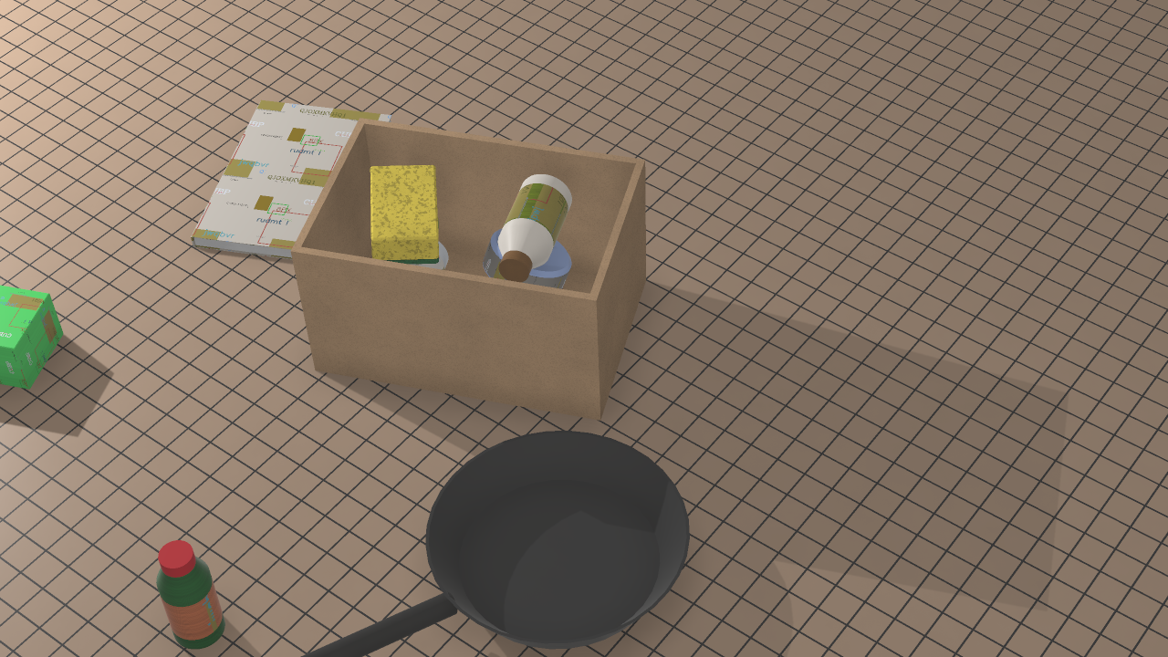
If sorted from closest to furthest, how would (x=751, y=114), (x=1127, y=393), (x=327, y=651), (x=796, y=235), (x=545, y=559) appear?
1. (x=327, y=651)
2. (x=545, y=559)
3. (x=1127, y=393)
4. (x=796, y=235)
5. (x=751, y=114)

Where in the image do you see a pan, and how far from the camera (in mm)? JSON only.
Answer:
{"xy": [546, 544], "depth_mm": 1701}

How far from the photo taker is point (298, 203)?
201.6 cm

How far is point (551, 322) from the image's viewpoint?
1721 millimetres

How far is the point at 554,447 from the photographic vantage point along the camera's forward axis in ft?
5.720

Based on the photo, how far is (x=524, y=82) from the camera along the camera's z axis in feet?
7.125

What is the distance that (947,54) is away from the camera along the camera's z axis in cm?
218.4

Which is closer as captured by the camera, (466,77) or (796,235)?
(796,235)

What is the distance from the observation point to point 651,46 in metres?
2.212

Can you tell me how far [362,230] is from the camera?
6.288 feet

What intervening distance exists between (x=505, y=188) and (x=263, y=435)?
35.2 centimetres

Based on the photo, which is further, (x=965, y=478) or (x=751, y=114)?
(x=751, y=114)

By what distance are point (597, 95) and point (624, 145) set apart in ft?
0.314

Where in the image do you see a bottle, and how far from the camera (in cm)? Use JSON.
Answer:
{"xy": [533, 225], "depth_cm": 175.7}

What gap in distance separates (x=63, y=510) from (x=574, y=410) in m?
0.501

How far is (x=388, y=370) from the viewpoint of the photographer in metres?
1.835

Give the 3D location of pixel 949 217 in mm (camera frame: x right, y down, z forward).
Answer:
(398, -121, 1991)

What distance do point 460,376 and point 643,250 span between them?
0.239 meters

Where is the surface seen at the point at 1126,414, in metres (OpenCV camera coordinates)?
(0.531, 0.084, 1.792)
